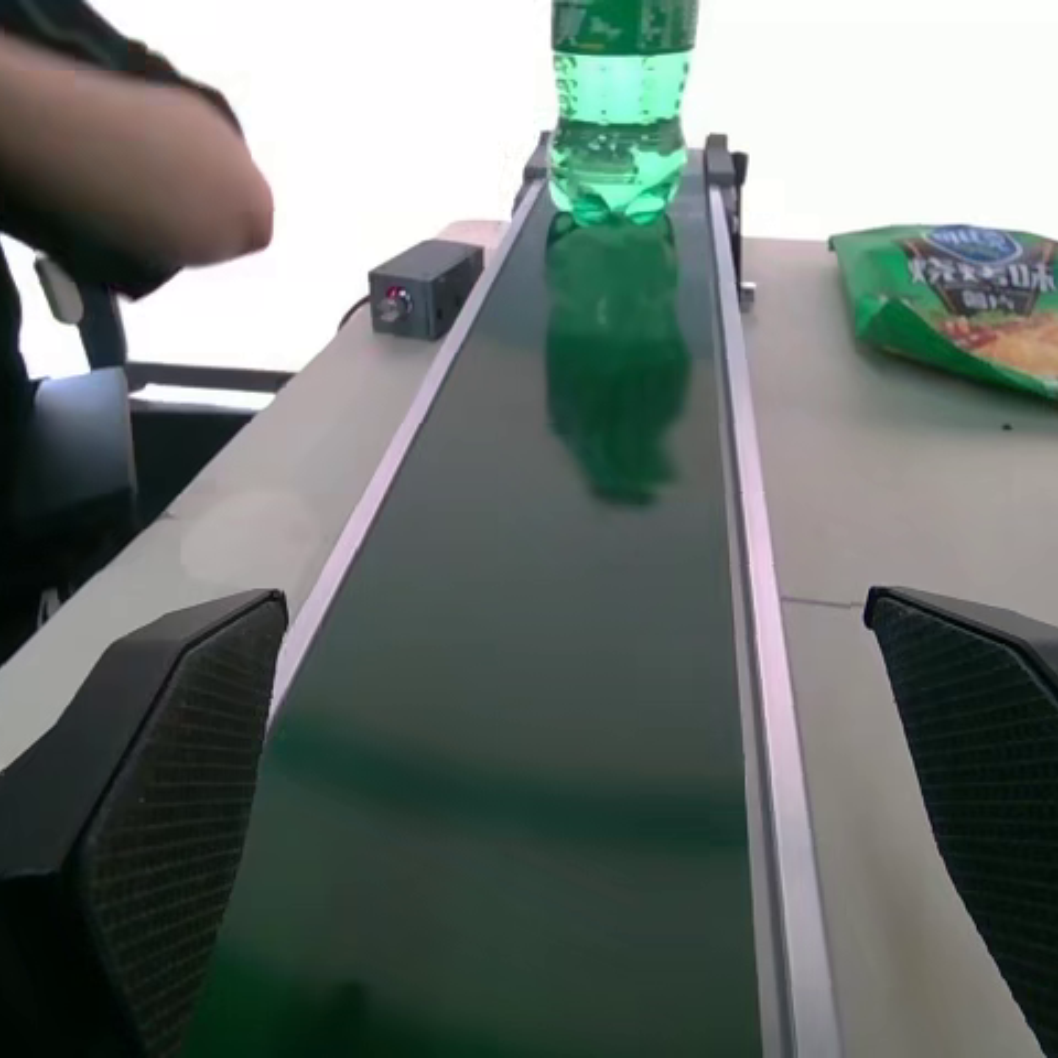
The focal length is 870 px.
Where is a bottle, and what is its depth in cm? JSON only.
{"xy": [622, 54], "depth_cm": 35.0}
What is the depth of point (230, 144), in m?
0.455
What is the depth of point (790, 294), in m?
0.486
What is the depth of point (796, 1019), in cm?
10.7
